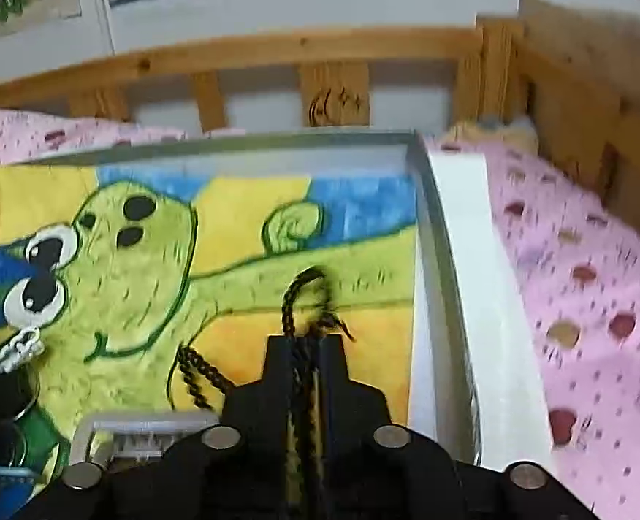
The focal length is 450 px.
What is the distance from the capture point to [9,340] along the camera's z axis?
22.6 cm

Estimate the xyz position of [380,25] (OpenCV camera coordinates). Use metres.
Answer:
(0.106, -0.390, 0.677)

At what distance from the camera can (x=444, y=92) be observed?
76.6 centimetres

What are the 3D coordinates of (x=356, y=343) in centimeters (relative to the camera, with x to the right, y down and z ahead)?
(1.7, 4.0, 21.0)

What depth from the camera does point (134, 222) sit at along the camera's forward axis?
0.905 ft

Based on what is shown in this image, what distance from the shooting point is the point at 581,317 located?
0.688 feet

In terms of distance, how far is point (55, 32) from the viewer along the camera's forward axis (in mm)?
683

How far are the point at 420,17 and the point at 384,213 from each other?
0.619m

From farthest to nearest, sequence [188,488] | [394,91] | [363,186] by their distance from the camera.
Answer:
1. [394,91]
2. [363,186]
3. [188,488]

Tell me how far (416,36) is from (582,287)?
590 mm

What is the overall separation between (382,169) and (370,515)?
227 millimetres

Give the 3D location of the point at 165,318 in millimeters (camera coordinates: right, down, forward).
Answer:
(-82, 32, 229)

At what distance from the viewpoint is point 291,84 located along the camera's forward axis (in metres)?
0.752

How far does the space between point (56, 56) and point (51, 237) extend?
0.672 meters

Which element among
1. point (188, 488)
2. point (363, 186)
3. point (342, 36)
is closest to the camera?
point (188, 488)

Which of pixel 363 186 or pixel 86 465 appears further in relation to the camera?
pixel 363 186

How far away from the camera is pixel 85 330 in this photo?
228mm

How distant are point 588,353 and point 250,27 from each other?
739 millimetres

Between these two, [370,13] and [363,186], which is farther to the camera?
[370,13]

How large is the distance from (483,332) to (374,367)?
2.27 inches

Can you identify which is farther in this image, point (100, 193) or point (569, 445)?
point (100, 193)

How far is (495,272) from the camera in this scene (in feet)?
0.776

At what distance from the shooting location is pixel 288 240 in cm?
25.3
